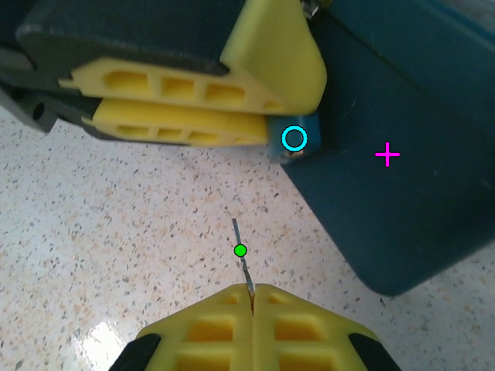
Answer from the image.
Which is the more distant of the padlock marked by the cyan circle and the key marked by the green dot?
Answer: The key
